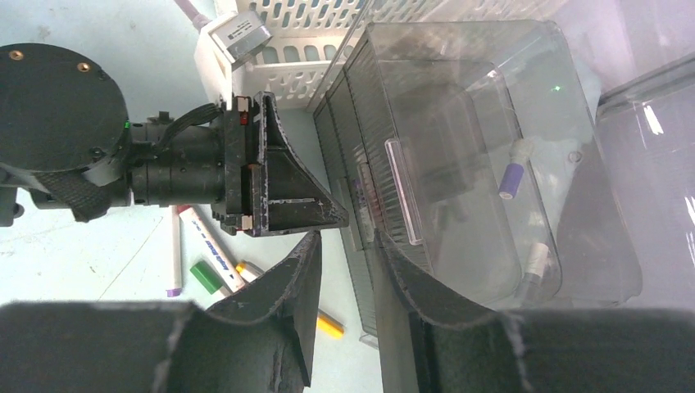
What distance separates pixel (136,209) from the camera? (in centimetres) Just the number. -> 31.3
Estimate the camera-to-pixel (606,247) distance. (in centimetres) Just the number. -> 28.3
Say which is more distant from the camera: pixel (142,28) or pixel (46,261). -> pixel (142,28)
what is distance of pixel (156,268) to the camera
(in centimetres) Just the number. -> 31.0
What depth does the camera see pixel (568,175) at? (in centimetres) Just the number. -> 30.2
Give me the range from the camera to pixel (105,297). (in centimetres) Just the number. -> 29.3
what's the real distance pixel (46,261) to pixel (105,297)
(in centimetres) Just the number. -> 5.3
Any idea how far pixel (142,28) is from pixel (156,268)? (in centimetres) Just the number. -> 23.4
